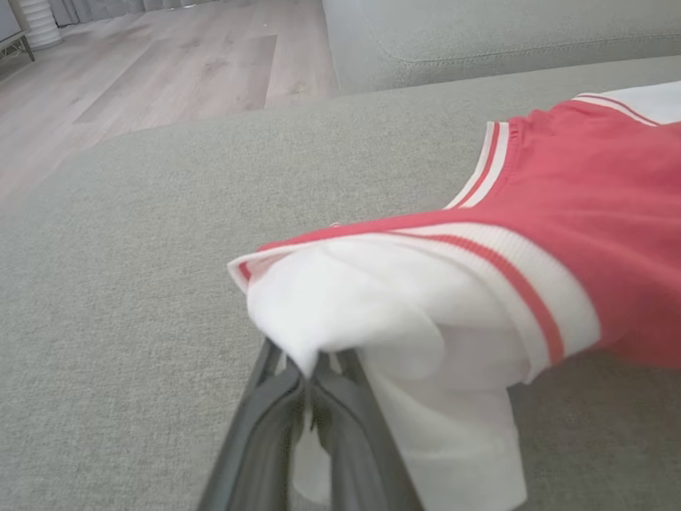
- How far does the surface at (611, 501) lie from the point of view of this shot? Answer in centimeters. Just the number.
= 14.0
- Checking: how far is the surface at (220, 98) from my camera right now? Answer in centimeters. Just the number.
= 158.3
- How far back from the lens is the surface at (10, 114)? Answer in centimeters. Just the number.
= 171.7
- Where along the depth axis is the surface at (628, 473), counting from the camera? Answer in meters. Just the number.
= 0.145
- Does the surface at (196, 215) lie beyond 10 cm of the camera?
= yes
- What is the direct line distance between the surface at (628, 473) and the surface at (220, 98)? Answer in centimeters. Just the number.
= 166.6
